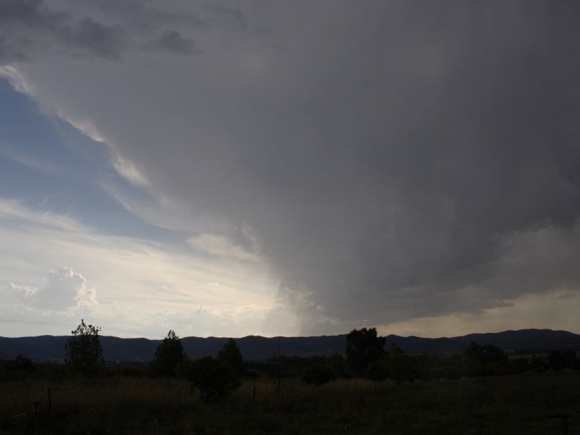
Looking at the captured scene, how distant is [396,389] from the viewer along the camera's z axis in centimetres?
3950

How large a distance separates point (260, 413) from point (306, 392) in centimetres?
852

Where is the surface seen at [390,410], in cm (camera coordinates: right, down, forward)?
(550, 1071, 2305)

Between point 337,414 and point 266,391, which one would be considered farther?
point 266,391

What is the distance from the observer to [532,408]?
2297 centimetres

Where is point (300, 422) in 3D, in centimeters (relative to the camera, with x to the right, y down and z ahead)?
(47, 927, 1886)

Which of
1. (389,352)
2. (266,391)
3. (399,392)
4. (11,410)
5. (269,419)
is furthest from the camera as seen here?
(389,352)

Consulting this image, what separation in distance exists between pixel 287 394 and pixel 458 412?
32.3 feet

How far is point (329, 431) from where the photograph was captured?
16.6m

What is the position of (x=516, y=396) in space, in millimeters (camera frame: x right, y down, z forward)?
(15699, 12473, 29067)

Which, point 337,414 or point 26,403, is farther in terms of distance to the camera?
point 337,414

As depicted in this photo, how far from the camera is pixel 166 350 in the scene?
38.4 metres

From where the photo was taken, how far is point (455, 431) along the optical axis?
1655 cm

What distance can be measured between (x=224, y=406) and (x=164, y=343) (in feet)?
58.8

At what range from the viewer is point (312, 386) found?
3440 centimetres

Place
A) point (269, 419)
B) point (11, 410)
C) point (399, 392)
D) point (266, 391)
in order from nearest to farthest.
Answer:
1. point (11, 410)
2. point (269, 419)
3. point (266, 391)
4. point (399, 392)

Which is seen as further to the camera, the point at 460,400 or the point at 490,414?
the point at 460,400

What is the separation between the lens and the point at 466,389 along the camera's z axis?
38479 millimetres

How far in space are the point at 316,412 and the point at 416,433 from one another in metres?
7.36

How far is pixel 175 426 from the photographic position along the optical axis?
16419 millimetres

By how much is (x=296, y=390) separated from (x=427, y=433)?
47.2 feet

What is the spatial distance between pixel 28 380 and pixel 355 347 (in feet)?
209

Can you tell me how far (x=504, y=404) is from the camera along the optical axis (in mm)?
24722
